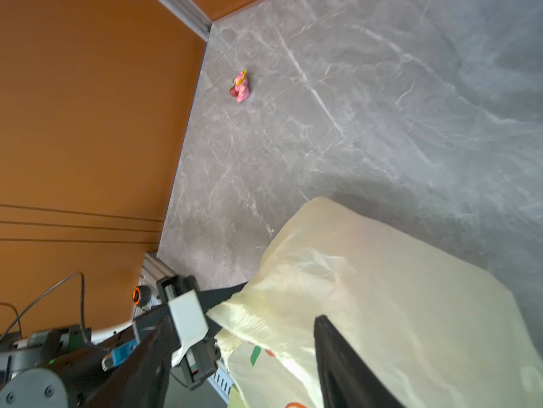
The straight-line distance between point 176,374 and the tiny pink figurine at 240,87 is 681 millimetres.
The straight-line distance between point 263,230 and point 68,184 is 510 millimetres.
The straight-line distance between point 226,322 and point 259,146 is 373 millimetres.
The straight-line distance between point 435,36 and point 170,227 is 693 millimetres.
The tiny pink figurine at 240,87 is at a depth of 521 millimetres.
